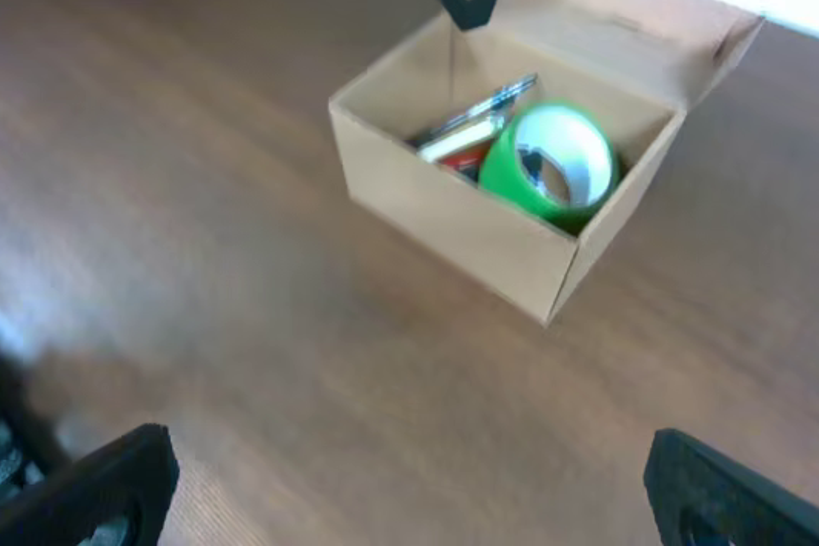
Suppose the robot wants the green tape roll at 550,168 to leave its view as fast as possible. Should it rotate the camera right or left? left
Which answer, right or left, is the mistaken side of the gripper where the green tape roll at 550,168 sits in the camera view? left
